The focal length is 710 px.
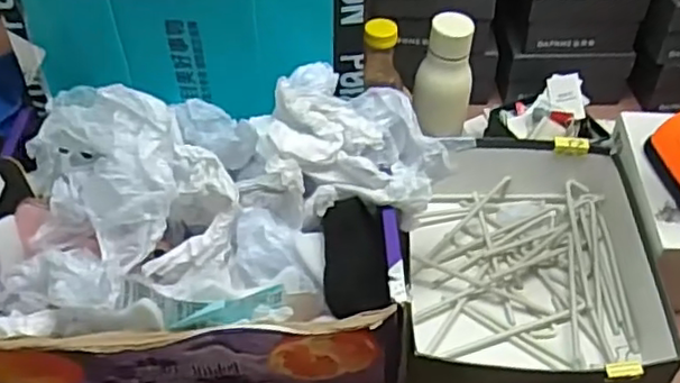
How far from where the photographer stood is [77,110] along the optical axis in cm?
68.8

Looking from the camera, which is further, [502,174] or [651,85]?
[651,85]

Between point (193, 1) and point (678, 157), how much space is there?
53.0cm

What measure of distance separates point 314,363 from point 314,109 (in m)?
0.24

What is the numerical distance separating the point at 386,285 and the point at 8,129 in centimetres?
46.3

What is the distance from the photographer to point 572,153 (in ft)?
2.76

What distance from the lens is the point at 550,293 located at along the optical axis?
2.613ft

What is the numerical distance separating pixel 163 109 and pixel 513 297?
1.405ft

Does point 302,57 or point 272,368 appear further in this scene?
point 302,57

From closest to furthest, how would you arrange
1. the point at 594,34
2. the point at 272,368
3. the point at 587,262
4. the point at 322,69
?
the point at 272,368
the point at 322,69
the point at 587,262
the point at 594,34

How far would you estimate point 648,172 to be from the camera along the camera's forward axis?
30.88 inches

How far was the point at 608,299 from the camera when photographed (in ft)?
2.57

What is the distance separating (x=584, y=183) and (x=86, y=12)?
0.61m

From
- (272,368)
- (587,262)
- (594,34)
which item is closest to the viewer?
(272,368)

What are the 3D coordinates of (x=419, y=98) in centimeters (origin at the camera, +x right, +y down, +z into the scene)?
(9.3, -11.0, 84.0)

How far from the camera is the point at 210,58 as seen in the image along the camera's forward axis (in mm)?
757

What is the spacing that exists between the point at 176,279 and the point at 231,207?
88mm

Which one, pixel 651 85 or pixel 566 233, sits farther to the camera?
pixel 651 85

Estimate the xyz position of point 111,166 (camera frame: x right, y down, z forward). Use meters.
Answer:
(-0.201, -0.022, 0.649)

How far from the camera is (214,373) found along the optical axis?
2.202 ft

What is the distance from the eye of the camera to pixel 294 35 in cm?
75.6

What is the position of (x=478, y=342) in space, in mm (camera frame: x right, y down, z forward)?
(149, 161, 755)

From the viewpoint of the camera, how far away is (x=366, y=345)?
655 mm
